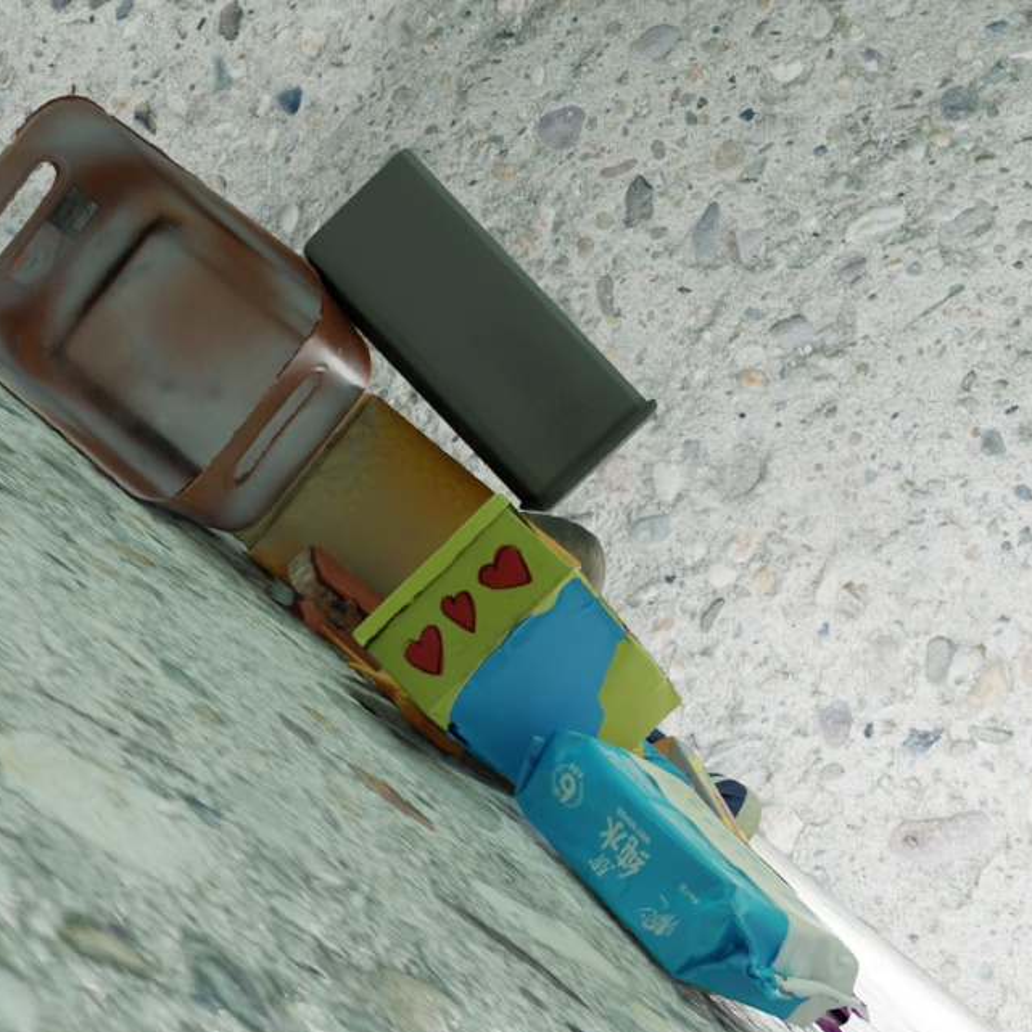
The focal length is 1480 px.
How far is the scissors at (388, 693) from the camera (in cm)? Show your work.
Edges: (320, 626), (458, 756)
Actual span across the view: about 11.8 cm
Span in the image = sqrt((458 - 320)^2 + (756 - 626)^2) = 190 px
Distance from the camera = focal length * actual span / span in the image = 1480 * 11.8 / 190 = 91.9 cm
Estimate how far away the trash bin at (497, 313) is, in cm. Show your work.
Edges: (343, 203), (596, 467)
Actual span across the view: about 24.1 cm
Span in the image = sqrt((596 - 343)^2 + (467 - 203)^2) = 366 px
Distance from the camera = focal length * actual span / span in the image = 1480 * 24.1 / 366 = 97.5 cm
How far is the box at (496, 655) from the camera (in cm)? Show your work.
Edges: (440, 546), (637, 748)
Actual span across the view: about 17.0 cm
Span in the image = sqrt((637 - 440)^2 + (748 - 546)^2) = 282 px
Distance from the camera = focal length * actual span / span in the image = 1480 * 17.0 / 282 = 89.2 cm
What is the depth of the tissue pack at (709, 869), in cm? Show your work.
Edges: (550, 736), (841, 1031)
Actual span across the view: about 22.9 cm
Span in the image = sqrt((841 - 550)^2 + (1031 - 736)^2) = 414 px
Distance from the camera = focal length * actual span / span in the image = 1480 * 22.9 / 414 = 81.9 cm
